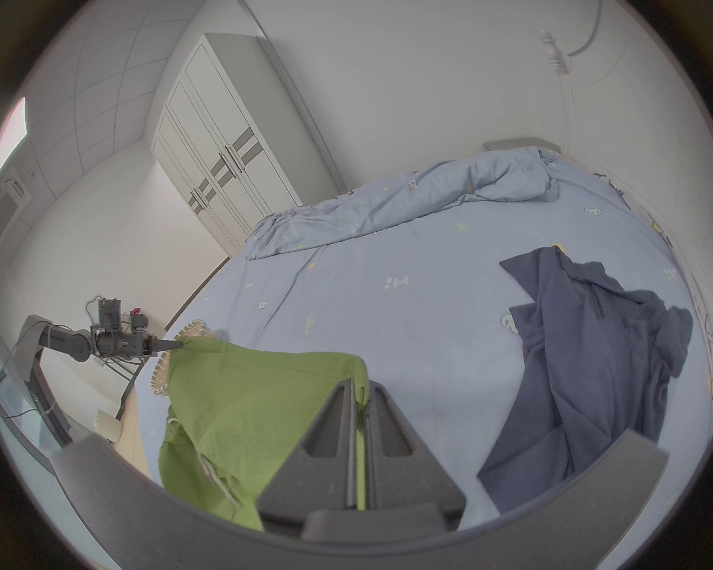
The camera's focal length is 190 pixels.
pixel column 316, row 196 observed depth (mm) ... 1345
Euclidean pixel column 316, row 196–pixel column 310, row 348 (mm) ... 1285
d_depth(pixel column 286, row 178, pixel column 238, row 415) (mm) ... 949
range to pixel column 491, row 366 (mm) ... 201
3D distance between pixel column 286, row 178 and pixel column 383, row 281 (mm) ... 1124
closer to camera (pixel column 484, row 418 vs pixel column 383, row 281) ... pixel column 484, row 418
